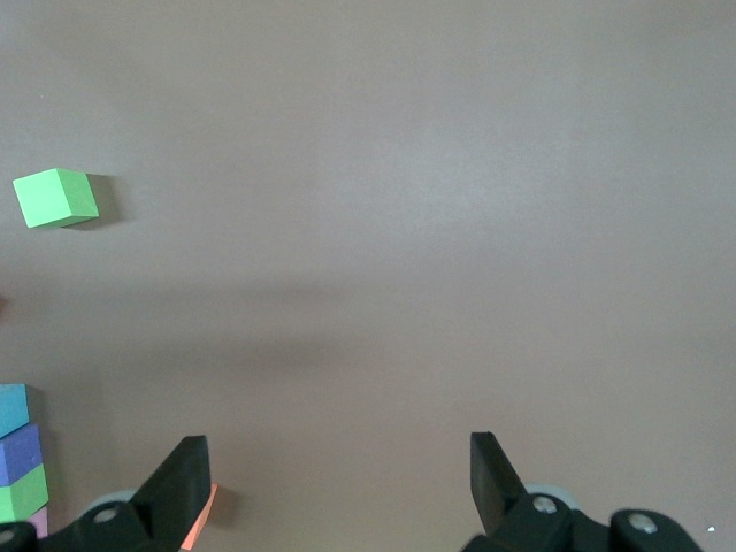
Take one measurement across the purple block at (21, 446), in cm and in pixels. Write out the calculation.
Real size ≈ 6.4 cm
Endpoints: (21, 428), (21, 476)
Size in the image = 476 − 428 = 48 px
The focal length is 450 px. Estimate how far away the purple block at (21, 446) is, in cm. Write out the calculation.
Depth = focal length × real size / size in the image = 450 × 6.4 / 48 = 60.0 cm
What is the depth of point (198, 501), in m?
0.140
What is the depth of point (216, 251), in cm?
61.3
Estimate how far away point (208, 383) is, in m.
0.636
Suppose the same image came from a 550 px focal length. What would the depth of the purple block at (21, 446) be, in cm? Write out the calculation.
Depth = focal length × real size / size in the image = 550 × 6.4 / 48 = 73.3 cm
